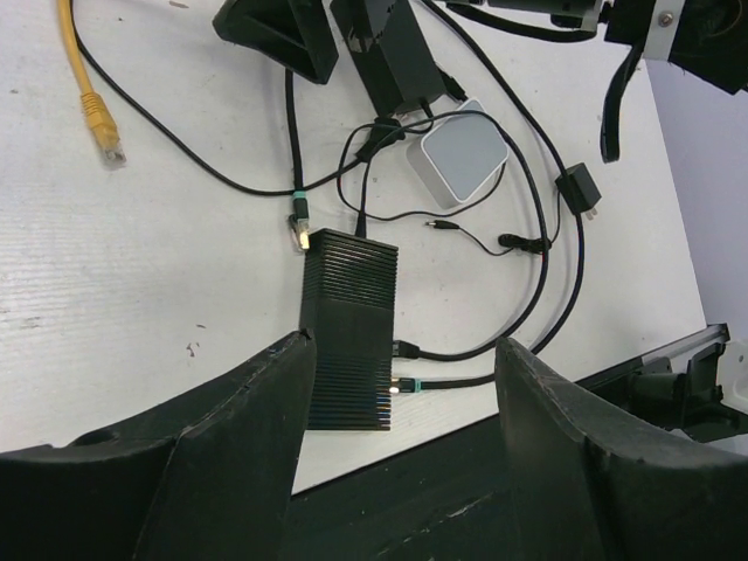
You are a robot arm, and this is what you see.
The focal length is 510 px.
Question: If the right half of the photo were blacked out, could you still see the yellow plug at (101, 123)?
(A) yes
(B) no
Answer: A

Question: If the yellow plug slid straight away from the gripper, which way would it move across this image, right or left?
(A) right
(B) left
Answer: B

